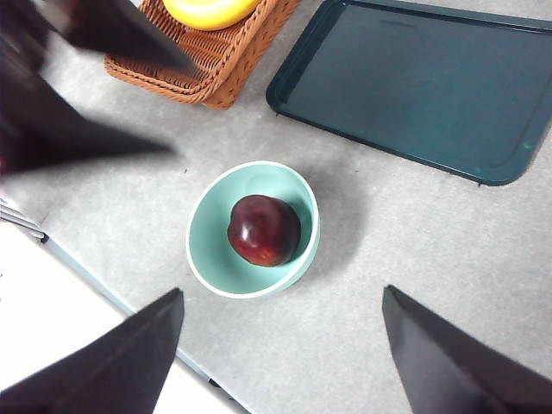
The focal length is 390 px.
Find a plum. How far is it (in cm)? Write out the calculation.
Location: (263, 229)
Edge pixels: (229, 223), (299, 239)
Span in the image = √((299 − 229)² + (239 − 223)²) = 72 px
Real span ≈ 6.3 cm
Distance from the camera = focal length × real span / span in the image = 390 × 6.3 / 72 = 34.1 cm
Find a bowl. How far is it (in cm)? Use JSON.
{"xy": [208, 246], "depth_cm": 35.2}
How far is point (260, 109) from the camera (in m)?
0.439
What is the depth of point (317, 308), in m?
0.331
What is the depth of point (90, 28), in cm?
17.8
